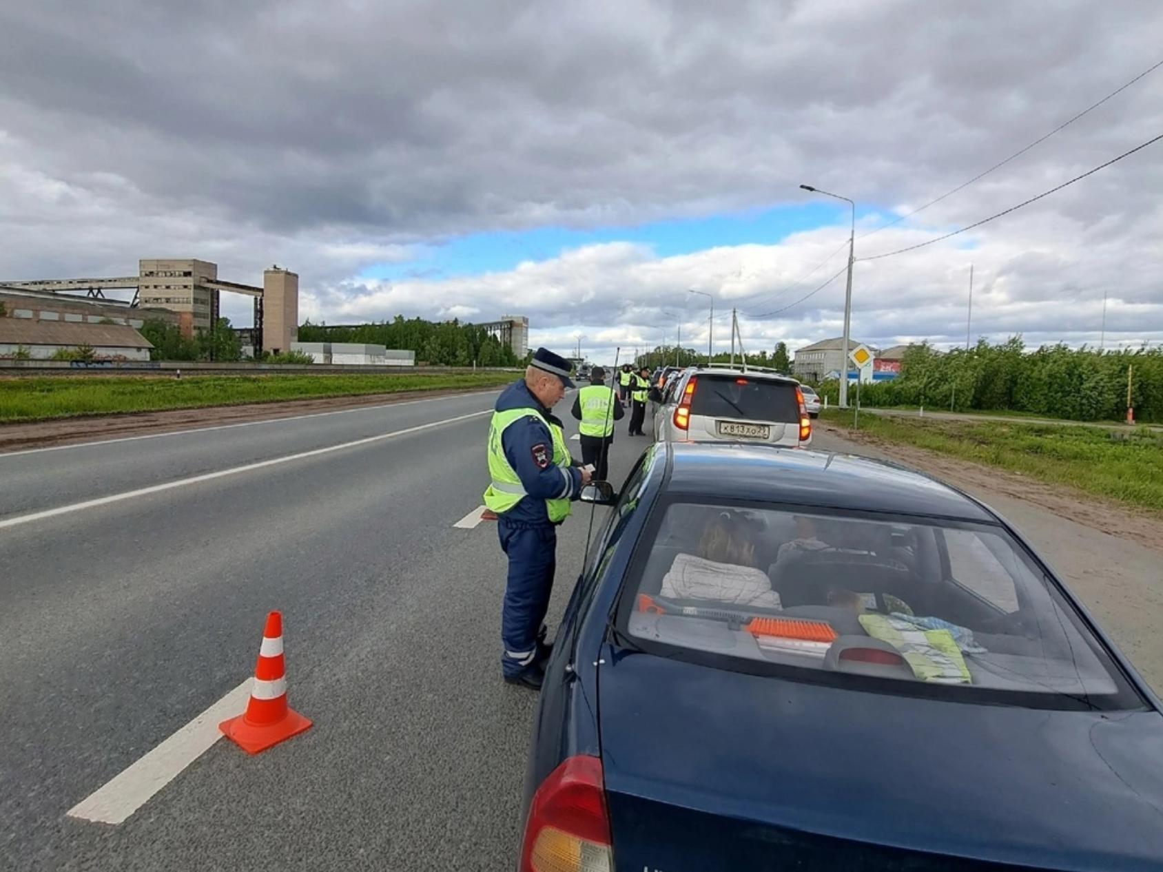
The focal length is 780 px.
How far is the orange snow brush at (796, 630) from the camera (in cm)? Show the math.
Edges: (745, 625), (836, 633)
Real span parallel to the image plane: about 28.8 cm
Span in the image = sqrt((836 - 745)^2 + (633 - 625)^2) = 91 px
Depth = focal length * real span / span in the image = 780 * 28.8 / 91 = 246.9 cm
